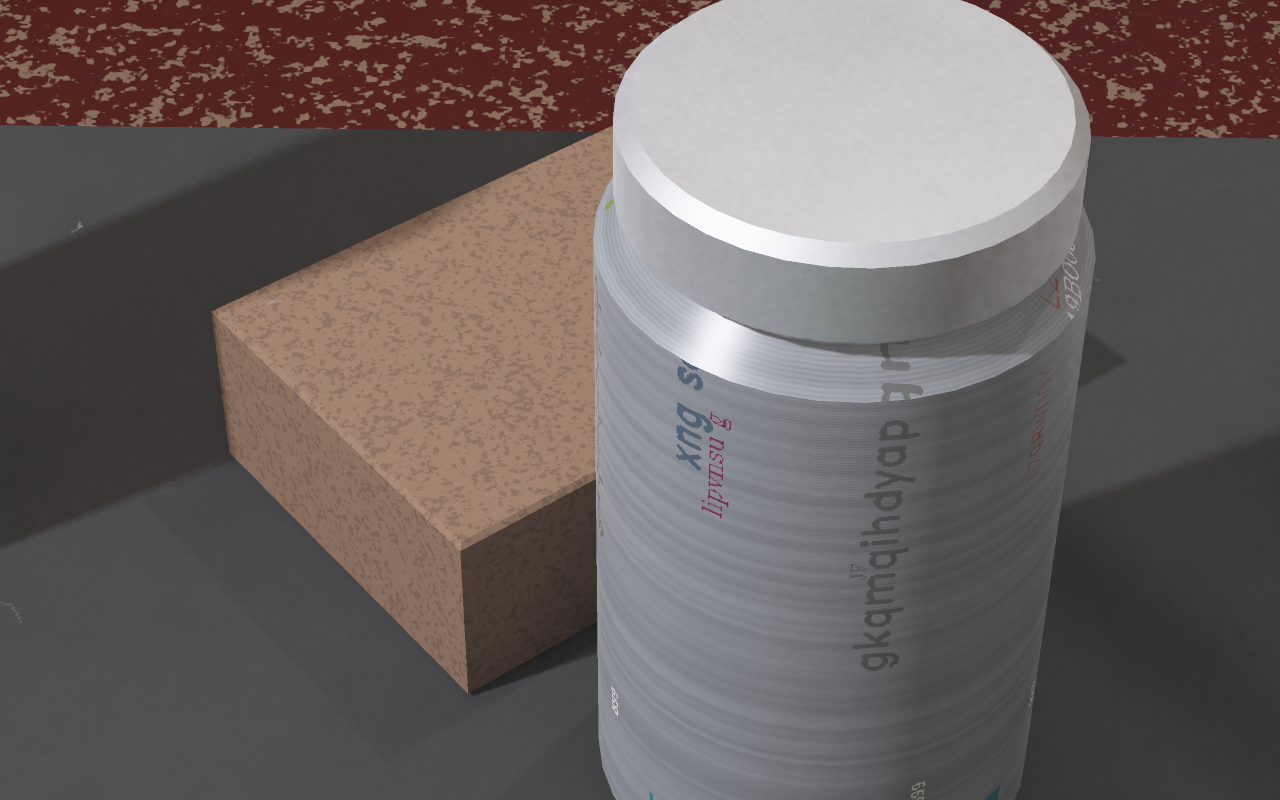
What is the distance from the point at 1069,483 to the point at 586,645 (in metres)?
0.086

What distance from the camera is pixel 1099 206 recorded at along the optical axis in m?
0.516

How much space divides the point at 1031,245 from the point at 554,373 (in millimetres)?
122

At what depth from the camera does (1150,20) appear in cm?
207.1

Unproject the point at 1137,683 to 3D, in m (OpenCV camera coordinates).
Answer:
(0.075, 0.043, 0.429)

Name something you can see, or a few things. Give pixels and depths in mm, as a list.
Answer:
- jar (833, 399): 329 mm

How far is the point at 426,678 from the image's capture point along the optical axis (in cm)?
43.0

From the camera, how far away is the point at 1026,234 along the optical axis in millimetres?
324

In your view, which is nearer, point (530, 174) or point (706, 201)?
point (706, 201)

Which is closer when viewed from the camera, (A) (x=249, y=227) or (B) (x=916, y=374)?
(B) (x=916, y=374)

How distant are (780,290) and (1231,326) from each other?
18.9 cm

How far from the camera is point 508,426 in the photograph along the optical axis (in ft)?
1.393

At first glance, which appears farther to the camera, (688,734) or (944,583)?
(688,734)

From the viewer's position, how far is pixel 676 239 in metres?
0.328

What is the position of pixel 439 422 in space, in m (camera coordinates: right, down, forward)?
(-0.030, 0.003, 0.425)

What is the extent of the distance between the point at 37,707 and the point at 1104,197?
21.4cm

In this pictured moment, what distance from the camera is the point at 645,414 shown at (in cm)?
34.6

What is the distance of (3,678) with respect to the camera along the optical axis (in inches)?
16.91
